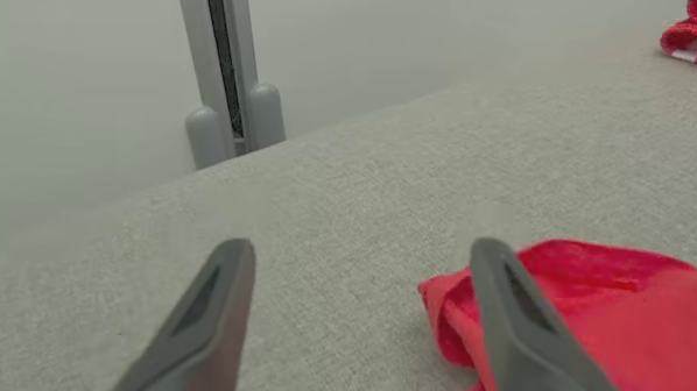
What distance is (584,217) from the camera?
0.29 metres

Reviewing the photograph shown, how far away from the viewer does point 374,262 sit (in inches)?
10.76

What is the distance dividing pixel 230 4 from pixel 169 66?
0.10 m

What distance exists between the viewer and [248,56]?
0.68 m

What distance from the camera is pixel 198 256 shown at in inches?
11.47

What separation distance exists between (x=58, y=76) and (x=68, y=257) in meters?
0.33

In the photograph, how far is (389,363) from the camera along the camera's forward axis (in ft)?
0.74

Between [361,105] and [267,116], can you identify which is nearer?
[267,116]

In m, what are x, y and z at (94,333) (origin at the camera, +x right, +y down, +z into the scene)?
(-0.112, 0.061, 0.254)

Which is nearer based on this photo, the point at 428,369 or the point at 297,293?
the point at 428,369

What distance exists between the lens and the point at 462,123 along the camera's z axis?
0.39m

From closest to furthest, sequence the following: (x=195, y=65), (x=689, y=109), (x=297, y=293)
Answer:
(x=297, y=293) → (x=689, y=109) → (x=195, y=65)

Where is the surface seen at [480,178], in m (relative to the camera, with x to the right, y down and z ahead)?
(0.076, -0.010, 0.324)

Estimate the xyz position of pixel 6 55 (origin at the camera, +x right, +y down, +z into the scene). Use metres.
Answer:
(-0.313, -0.129, 0.534)

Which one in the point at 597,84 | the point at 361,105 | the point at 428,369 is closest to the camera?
the point at 428,369

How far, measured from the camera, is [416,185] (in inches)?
12.76

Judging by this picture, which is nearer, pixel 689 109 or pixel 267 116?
pixel 689 109

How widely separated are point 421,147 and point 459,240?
0.10m

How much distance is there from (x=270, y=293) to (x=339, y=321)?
38mm

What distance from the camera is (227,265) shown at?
0.313ft

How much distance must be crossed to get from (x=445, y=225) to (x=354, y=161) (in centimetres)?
8.4

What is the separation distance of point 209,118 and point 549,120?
0.42 meters

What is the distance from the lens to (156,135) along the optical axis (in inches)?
25.77
